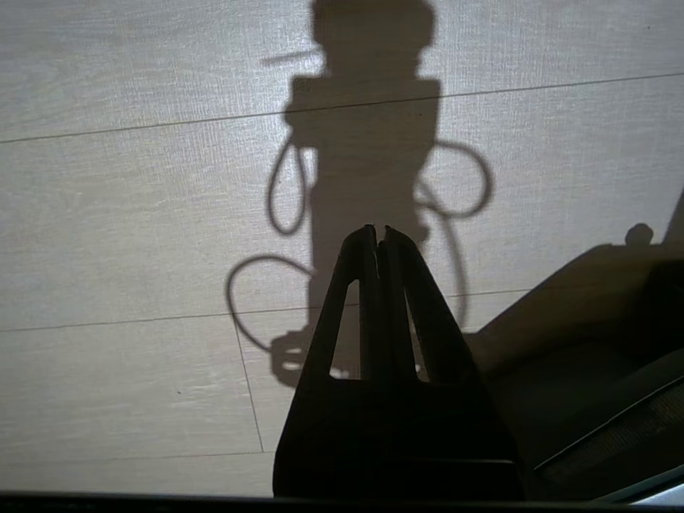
Report the depth value at point (24,149). I need it in cm.
Answer: around 42.7 centimeters
Report the depth value at point (501,121). I need it in cm.
Answer: around 41.4 centimeters
Report the depth value at point (618,448). I need it in cm.
Answer: around 28.8 centimeters
Report the depth value at point (53,435). I need it in cm.
Answer: around 57.3 centimeters
Report the depth value at point (32,336). I need it in cm.
Answer: around 51.2 centimeters
